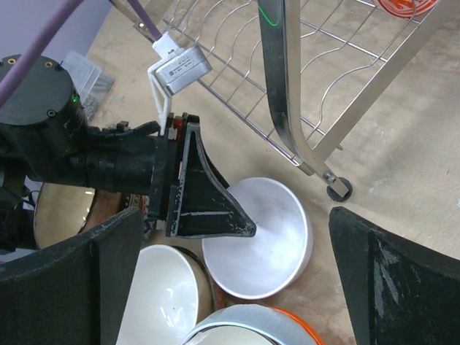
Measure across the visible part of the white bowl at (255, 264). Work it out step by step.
Physical span ~ 10.8 cm
Edges: (233, 294), (287, 187)
Apparent span = sqrt((287 - 233)**2 + (294 - 187)**2) = 120 px
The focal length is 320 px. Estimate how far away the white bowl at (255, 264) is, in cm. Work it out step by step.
Depth = focal length * physical span / apparent span = 320 * 10.8 / 120 = 28.8 cm
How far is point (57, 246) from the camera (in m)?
0.097
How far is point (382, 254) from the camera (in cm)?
9.5
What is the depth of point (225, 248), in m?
0.323
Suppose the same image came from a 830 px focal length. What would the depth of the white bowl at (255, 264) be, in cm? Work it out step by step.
Depth = focal length * physical span / apparent span = 830 * 10.8 / 120 = 74.7 cm
